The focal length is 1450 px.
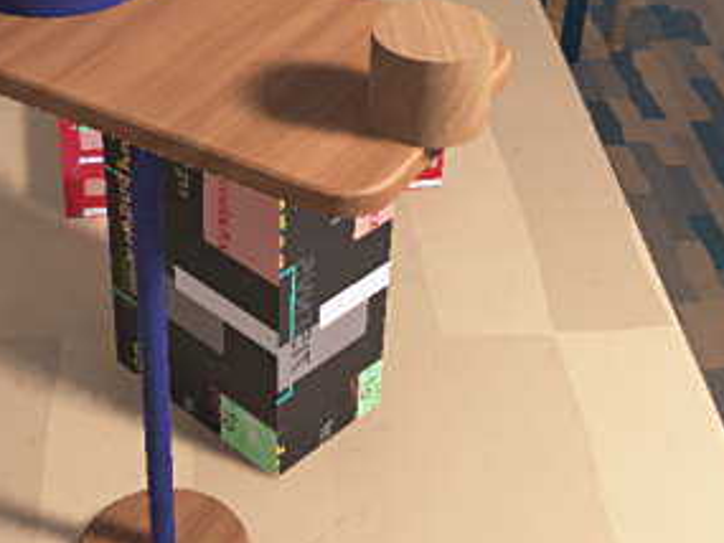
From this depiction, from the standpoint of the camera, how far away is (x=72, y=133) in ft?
2.289

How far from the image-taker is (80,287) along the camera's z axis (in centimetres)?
64.2

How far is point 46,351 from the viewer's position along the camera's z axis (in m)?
0.609

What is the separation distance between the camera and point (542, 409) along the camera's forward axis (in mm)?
596

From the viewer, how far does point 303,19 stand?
38.7 cm

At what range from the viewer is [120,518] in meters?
0.529
